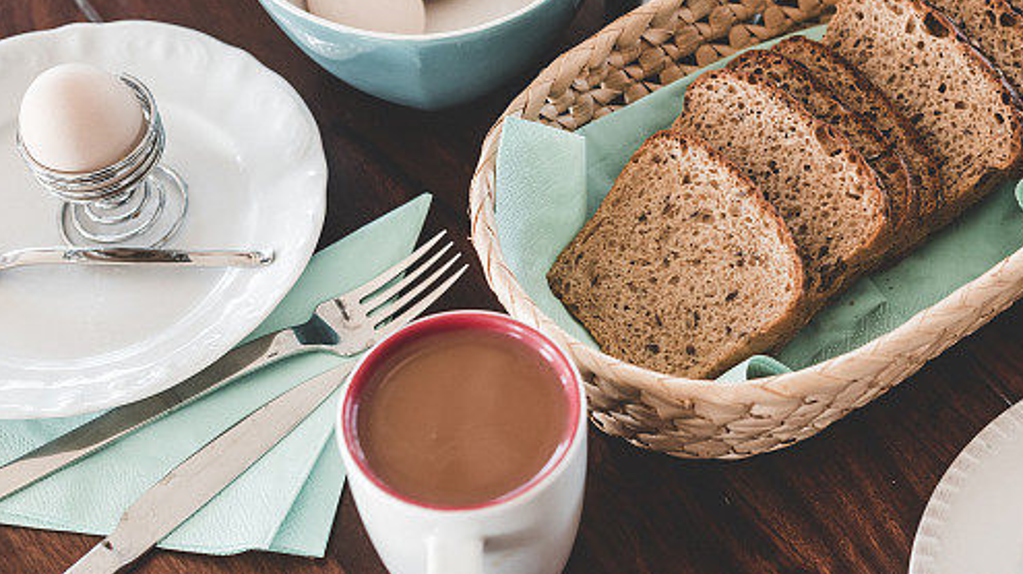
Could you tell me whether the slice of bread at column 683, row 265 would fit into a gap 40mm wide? no
